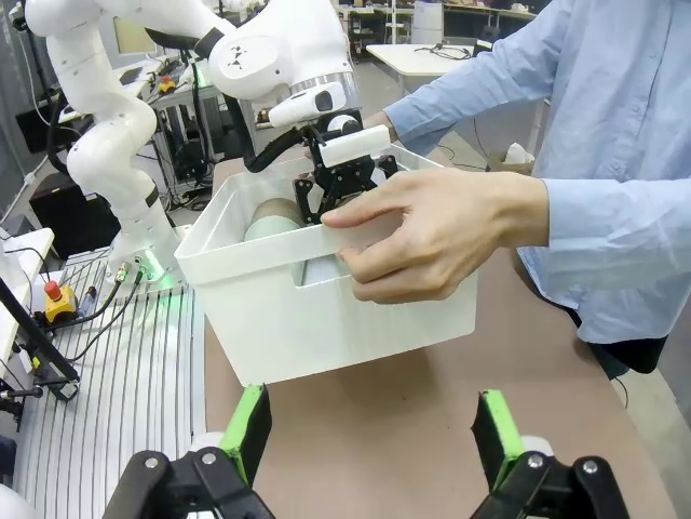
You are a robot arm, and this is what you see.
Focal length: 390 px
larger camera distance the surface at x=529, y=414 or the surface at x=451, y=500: The surface at x=529, y=414
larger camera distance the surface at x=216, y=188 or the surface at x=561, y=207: The surface at x=216, y=188
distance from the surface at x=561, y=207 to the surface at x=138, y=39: 3.306 m
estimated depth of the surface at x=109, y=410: 0.635 m
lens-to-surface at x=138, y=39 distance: 2.361 m
